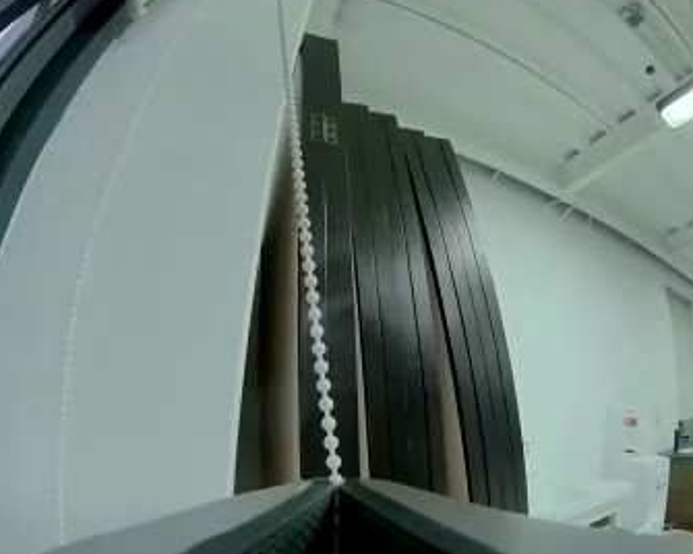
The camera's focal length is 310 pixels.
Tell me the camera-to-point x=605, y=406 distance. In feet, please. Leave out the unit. 5.8
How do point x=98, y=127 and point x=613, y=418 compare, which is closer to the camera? point x=98, y=127
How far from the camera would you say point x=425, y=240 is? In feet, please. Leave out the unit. 1.8
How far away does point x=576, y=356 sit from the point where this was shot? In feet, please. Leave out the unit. 5.9
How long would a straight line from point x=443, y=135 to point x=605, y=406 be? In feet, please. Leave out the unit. 7.2
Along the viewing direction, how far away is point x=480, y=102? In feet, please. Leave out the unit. 5.7
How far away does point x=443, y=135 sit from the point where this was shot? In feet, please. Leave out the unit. 6.6
